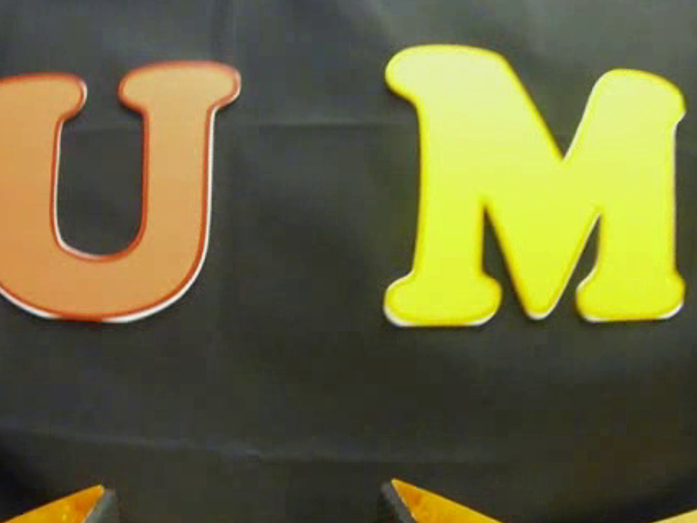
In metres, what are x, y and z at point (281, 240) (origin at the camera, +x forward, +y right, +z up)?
(0.477, -0.061, 0.022)

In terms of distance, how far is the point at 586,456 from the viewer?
52.3cm

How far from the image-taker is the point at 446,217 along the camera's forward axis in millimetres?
474

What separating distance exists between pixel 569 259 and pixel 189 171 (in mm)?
381

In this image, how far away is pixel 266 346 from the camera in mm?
482

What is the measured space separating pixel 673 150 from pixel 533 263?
228mm

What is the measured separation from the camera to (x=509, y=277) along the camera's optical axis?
1.585ft

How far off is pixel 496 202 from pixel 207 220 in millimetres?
271

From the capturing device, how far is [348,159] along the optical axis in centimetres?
47.4

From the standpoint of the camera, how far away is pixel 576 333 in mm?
496

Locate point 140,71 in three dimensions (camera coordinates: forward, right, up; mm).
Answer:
(469, -203, 223)

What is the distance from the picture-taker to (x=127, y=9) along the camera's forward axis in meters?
0.46

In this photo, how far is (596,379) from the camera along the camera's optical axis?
50.6 cm

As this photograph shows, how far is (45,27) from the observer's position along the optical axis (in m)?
0.45

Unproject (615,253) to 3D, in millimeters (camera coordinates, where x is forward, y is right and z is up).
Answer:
(488, 275, 11)

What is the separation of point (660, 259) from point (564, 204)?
140mm

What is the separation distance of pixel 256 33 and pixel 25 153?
27.8 centimetres

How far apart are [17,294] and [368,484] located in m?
0.43
